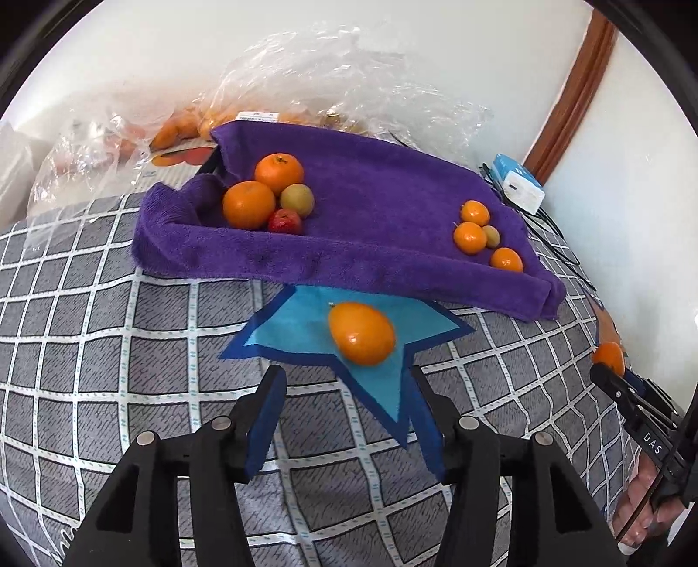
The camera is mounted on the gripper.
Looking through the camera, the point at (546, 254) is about three hundred twenty-four millimetres away.
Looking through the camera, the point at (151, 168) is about two hundred thirteen millimetres away.
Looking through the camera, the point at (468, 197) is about three hundred thirteen millimetres away.
